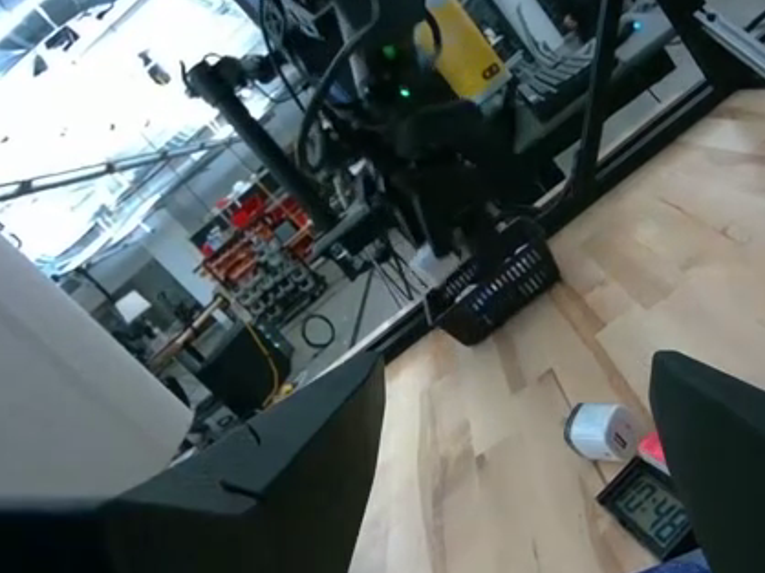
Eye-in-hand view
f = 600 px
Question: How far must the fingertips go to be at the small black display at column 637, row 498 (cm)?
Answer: I estimate 23.1 cm.

